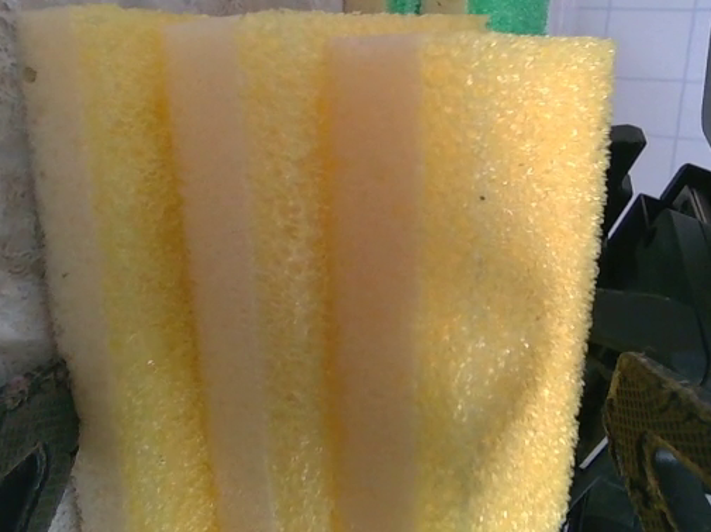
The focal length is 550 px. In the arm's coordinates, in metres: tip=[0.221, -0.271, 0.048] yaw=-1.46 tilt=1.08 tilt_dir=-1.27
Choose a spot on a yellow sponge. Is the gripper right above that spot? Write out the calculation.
Yellow sponge: at (92, 75)
Spot straight below the gripper: (341, 386)
Error right in the image ~ -0.019 m
Error up in the image ~ 0.053 m
Image right, in the arm's axes = (cos(yaw), sin(yaw)) = (cos(-1.46), sin(-1.46)) = (0.111, -0.994)
Image up, in the arm's axes = (-sin(yaw), cos(yaw)) = (0.994, 0.111)
Move = error right * image right + error up * image up = -0.019 * (0.111, -0.994) + 0.053 * (0.994, 0.111) = (0.051, 0.025) m
Goal = tip + move = (0.221, -0.271) + (0.051, 0.025) = (0.272, -0.246) m
Distance to move = sqrt(0.051**2 + 0.025**2) = 0.057 m
Lined up (within 0.02 m)? 0.057 >= 0.02, so no
